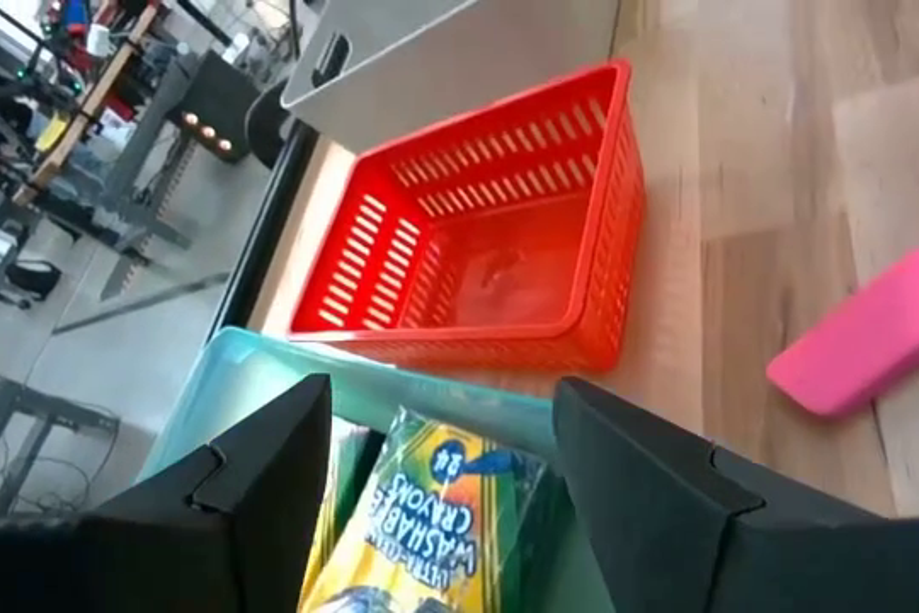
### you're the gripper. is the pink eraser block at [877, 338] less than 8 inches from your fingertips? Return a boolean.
true

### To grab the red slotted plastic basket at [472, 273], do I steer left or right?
For the red slotted plastic basket at [472, 273], it's right.

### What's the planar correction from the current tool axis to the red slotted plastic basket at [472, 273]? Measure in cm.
To center the red slotted plastic basket at [472, 273] on the tool axis, the gripper moves 2.5 centimetres right and 2.3 centimetres down.

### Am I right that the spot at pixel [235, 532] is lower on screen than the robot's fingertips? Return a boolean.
True.

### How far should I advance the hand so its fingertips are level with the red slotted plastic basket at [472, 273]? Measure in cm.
Approx. 17.4 centimetres.

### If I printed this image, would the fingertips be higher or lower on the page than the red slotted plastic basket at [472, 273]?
In the image, the fingertips appear lower than the red slotted plastic basket at [472, 273].

